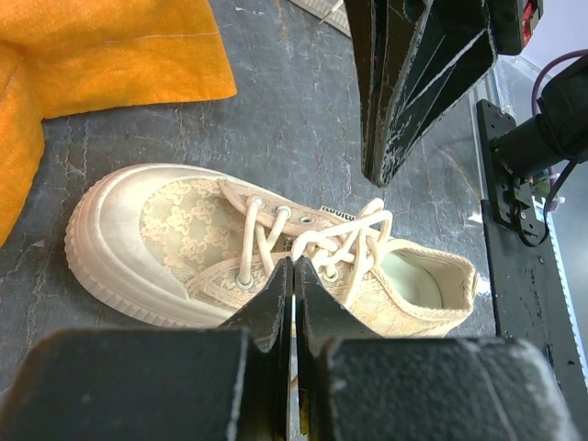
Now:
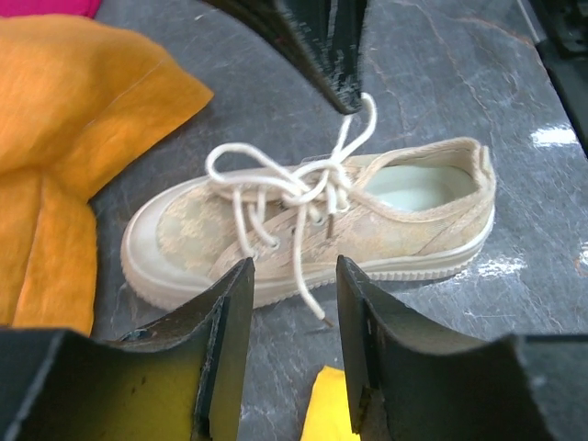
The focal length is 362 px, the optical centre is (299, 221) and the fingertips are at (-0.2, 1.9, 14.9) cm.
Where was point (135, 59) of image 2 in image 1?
[198, 13]
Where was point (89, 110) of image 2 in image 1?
[128, 31]
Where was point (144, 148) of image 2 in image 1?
[142, 101]
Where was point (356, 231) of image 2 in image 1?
[362, 302]
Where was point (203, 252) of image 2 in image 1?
[182, 252]
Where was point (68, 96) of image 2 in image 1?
[122, 5]
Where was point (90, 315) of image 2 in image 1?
out of view
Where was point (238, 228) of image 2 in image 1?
[246, 246]
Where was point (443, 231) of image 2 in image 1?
[423, 331]
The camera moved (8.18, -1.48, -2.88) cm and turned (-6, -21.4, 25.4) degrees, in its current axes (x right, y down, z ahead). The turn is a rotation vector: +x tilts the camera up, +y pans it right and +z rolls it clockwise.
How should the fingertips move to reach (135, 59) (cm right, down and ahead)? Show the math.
Match in image 1: (198, 13)
Lens distortion: small
Without the rotation = (198, 13) rotated by (6, 21.4, -25.4) degrees = (244, 14)
Shift in x = 244 − 135 = 109 px
Pixels from centre = 244 − 299 = -55 px
Depth = (focal length × move right − pixels from centre × move ahead) ÷ shift = (362 × 8.18 − (-55) × (-2.88)) ÷ 109 = (2961.16 − 158.4) ÷ 109 = 2802.76 ÷ 109 = 25.7 cm
Right of the camera ≈ -11.8 cm
Down from the camera ≈ -11.7 cm
From the fingertips = (right, down, depth) − fingertips = (-11.8, -11.7, 25.7) − (-0.2, 1.9, 14.9) = (-11.6, -13.6, 10.8) cm
If I closed now, would that point be between the fingertips? no
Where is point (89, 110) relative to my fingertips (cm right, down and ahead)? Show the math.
Match in image 1: (128, 31)
Lens distortion: small
Without the rotation = (128, 31) rotated by (6, 21.4, -25.4) degrees = (201, 68)
Shift in x = 201 − 89 = 112 px
Pixels from centre = 201 − 299 = -98 px
Depth = (focal length × move right − pixels from centre × move ahead) ÷ shift = (362 × 8.18 − (-98) × (-2.88)) ÷ 112 = (2961.16 − 282.24) ÷ 112 = 2678.92 ÷ 112 = 23.9 cm
Right of the camera ≈ -14.1 cm
Down from the camera ≈ -7.4 cm
From the fingertips = (right, down, depth) − fingertips = (-14.1, -7.4, 23.9) − (-0.2, 1.9, 14.9) = (-13.9, -9.3, 9.0) cm
If I closed now, would that point be between the fingertips? no
